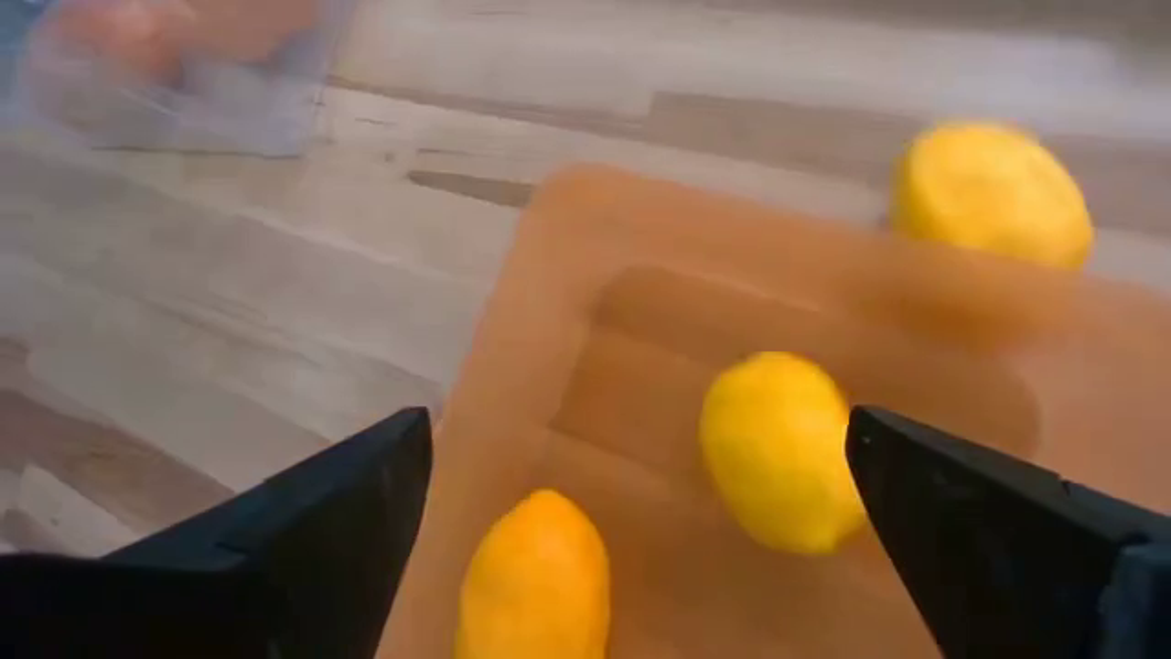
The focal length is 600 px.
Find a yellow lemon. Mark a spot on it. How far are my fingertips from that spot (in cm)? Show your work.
Where the fingertips would meet: pixel (655, 432), depth ≈ 10.9 cm
Yellow lemon: pixel (774, 418), depth ≈ 18.5 cm
Forward = object depth − fingertip depth = 18.5 − 10.9 = 7.6 cm
Right of the fingertips ≈ 4.5 cm
Down from the fingertips ≈ 0.9 cm
Straight-line distance = √(forward² + right² + down²) = √(7.6² + 4.5² + 0.9²) = 8.9 cm
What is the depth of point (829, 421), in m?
0.185
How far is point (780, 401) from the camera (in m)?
0.186
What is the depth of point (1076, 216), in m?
0.175
